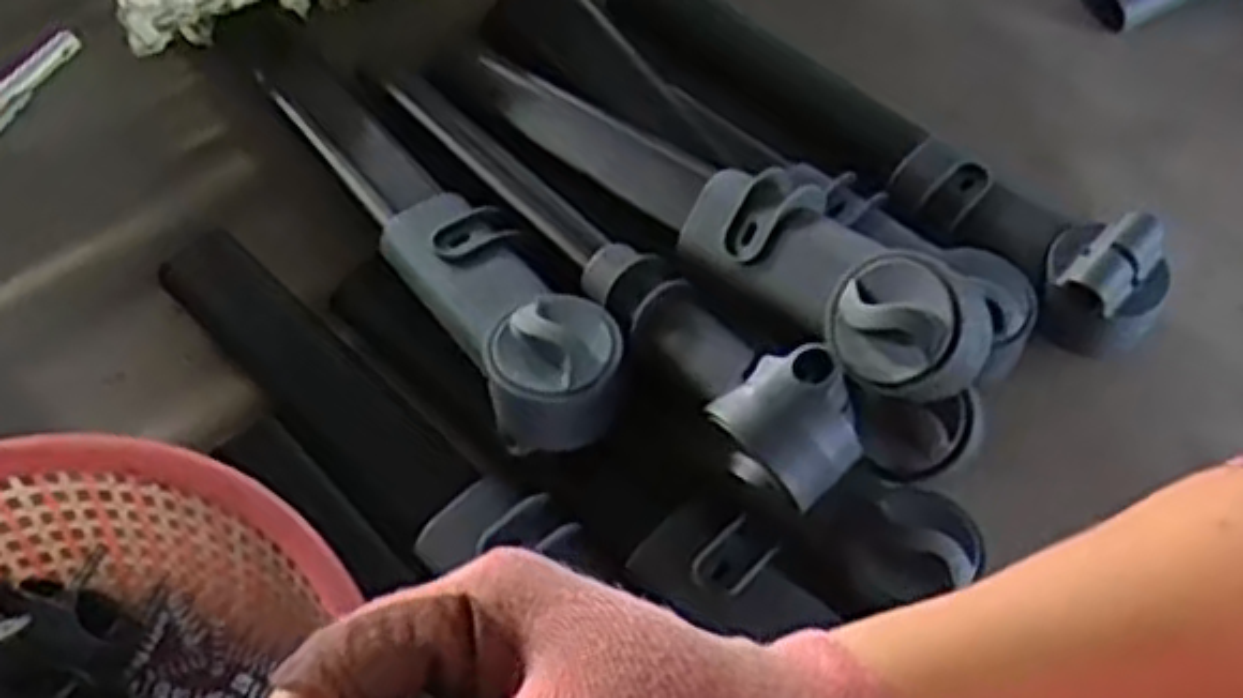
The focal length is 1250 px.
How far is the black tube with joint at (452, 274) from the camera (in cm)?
69.1
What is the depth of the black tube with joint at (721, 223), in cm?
66.9
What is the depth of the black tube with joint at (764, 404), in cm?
66.7
